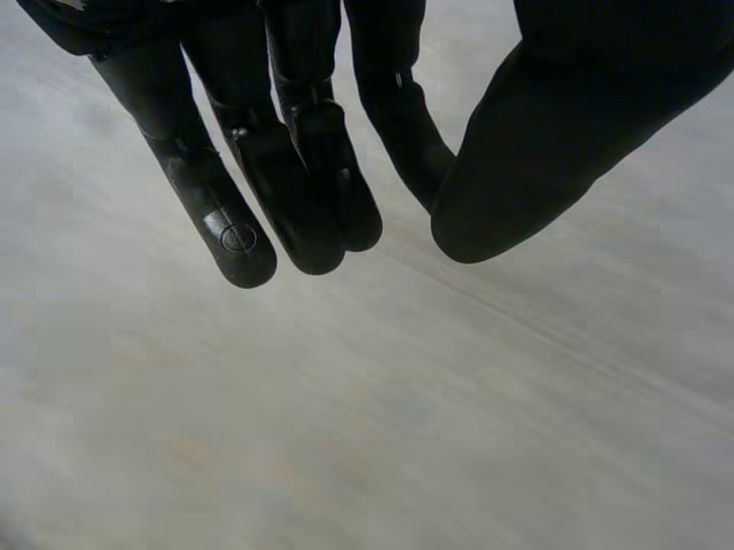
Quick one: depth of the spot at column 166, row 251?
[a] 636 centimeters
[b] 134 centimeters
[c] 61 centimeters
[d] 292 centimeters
c
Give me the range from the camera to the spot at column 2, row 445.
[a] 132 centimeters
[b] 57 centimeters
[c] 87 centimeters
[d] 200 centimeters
b
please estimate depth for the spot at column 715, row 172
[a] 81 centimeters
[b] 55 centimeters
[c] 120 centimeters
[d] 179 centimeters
b
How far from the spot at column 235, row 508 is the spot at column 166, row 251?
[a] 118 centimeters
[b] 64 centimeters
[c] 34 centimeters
c
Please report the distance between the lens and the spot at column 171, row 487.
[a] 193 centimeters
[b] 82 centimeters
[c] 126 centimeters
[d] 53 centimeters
d
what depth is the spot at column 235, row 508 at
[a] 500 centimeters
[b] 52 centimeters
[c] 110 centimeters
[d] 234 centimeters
b
